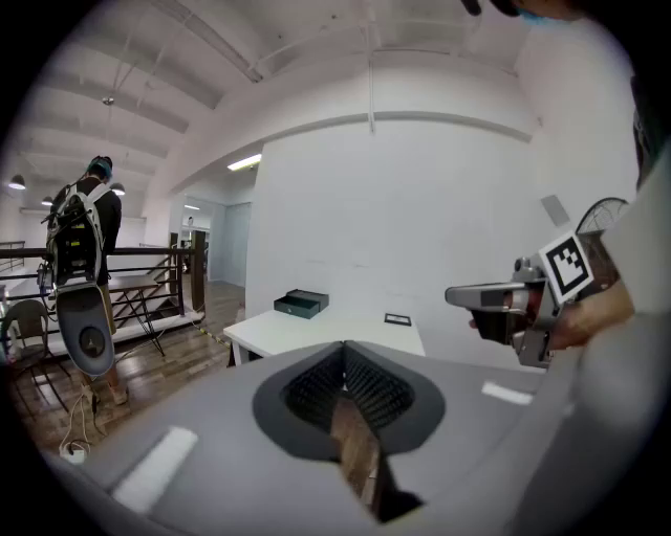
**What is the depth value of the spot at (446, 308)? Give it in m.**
The spot at (446, 308) sits about 0.799 m away.

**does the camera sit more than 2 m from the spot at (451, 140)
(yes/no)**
No

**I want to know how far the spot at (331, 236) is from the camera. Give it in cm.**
The camera is 101.6 cm from the spot at (331, 236).

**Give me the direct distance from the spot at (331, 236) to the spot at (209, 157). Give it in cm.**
My estimate is 211.7 cm.

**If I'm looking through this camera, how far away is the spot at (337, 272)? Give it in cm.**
Its depth is about 101.0 cm.

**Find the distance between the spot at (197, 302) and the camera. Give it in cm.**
Roughly 176.1 cm.

